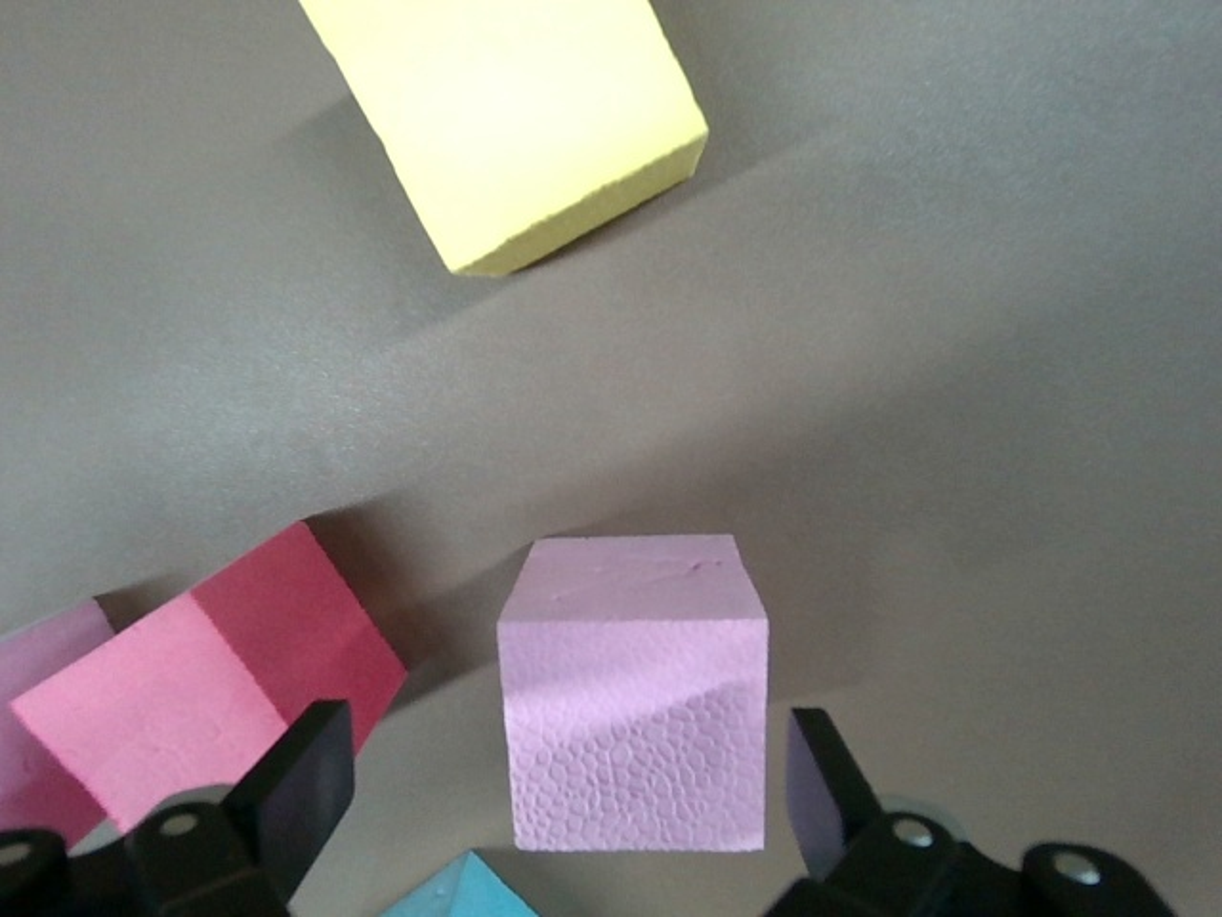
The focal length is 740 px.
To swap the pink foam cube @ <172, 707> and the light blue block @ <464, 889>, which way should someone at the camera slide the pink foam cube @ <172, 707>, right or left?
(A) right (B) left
A
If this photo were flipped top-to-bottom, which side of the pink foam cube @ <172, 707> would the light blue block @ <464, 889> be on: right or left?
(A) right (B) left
A
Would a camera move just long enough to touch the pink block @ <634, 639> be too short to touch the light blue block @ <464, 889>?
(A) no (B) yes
B
